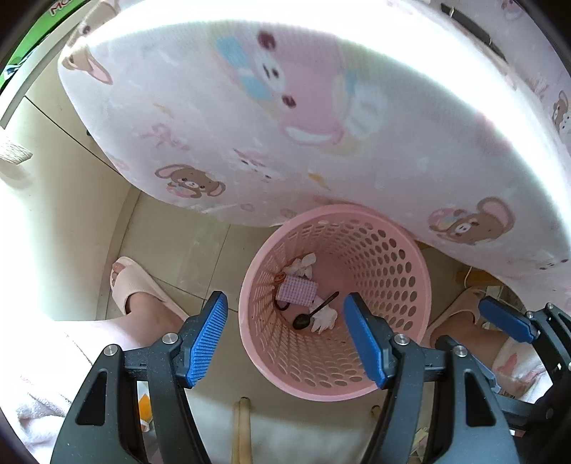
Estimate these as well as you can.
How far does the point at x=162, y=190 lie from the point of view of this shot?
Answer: 0.220 m.
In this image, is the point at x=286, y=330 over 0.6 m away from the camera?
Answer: No.
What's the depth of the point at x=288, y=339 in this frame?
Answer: 0.352 m.
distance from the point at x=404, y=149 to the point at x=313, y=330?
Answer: 0.413 m.
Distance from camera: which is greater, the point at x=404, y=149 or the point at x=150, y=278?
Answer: The point at x=150, y=278.
